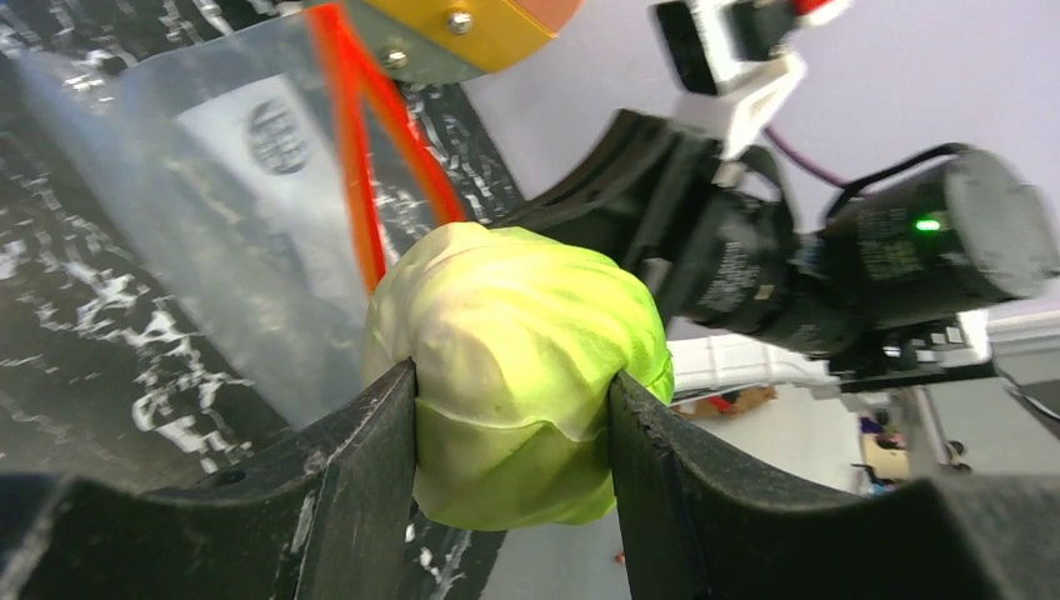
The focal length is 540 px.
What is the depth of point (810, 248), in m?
0.237
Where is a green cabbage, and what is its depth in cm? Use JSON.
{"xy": [516, 315], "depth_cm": 13.1}
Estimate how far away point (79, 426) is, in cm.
29.7
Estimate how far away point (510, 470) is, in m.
0.129
